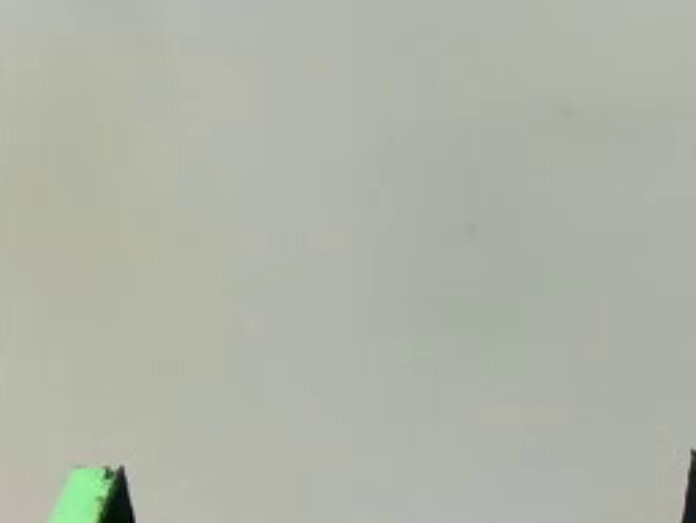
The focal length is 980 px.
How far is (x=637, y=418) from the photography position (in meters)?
0.300

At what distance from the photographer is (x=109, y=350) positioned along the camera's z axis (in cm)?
35.2

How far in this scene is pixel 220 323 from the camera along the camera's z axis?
1.151ft

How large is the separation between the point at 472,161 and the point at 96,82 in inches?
7.34

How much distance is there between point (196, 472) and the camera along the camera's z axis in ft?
1.033

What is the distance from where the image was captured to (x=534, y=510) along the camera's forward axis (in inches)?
11.33

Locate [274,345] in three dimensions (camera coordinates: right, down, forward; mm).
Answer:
(-25, 29, 340)

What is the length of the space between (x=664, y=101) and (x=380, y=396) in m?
0.171

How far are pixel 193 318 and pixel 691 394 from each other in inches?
6.91

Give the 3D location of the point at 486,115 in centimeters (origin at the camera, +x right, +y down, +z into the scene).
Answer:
(5.6, -5.9, 39.4)

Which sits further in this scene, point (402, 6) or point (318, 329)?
point (402, 6)

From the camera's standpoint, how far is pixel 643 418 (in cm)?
30.0

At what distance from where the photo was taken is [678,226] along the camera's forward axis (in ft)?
1.125

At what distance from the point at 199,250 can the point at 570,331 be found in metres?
0.143

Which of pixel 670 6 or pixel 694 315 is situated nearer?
pixel 694 315

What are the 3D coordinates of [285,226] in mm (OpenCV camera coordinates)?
(-24, -13, 374)

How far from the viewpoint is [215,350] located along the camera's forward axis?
344 mm

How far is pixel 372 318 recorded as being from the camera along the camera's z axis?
0.341m

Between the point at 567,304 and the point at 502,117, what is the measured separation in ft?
0.311

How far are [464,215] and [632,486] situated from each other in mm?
123
